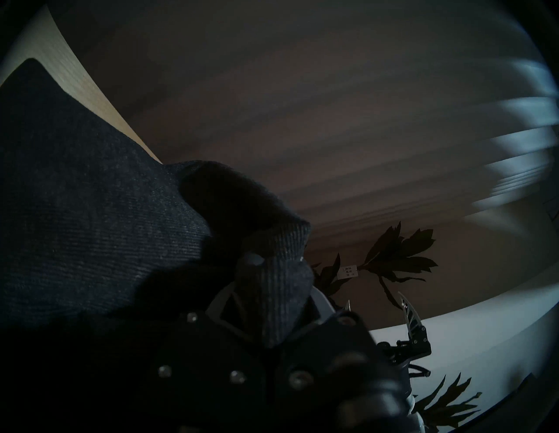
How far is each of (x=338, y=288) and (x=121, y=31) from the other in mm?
1537

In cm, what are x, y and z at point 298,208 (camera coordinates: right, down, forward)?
(13.2, -3.4, 117.3)

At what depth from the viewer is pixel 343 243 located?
1.51 meters

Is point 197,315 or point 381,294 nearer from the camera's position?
point 197,315

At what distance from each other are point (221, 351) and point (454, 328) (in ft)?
3.67

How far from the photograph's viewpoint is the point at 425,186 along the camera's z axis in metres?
1.09

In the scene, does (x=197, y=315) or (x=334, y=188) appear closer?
(x=197, y=315)

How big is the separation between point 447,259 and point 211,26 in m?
1.76

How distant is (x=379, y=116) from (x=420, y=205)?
0.74 metres

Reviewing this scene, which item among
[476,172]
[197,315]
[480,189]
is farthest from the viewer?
[480,189]

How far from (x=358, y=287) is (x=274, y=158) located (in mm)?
946

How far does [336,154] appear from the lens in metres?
0.90

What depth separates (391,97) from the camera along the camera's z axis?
712 millimetres

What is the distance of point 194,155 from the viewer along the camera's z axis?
2.823ft

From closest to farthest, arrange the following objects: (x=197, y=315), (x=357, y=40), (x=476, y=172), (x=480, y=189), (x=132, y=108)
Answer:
(x=197, y=315)
(x=357, y=40)
(x=132, y=108)
(x=476, y=172)
(x=480, y=189)

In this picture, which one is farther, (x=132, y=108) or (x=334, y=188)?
(x=334, y=188)

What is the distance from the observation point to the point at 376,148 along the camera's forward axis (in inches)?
34.70

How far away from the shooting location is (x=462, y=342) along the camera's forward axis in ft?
2.40

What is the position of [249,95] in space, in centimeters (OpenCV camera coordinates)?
(-8.6, -40.3, 69.0)

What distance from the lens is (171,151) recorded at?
836 mm

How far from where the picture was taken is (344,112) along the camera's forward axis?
2.472 feet

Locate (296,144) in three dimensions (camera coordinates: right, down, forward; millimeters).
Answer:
(87, -287, 851)

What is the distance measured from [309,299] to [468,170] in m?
1.43
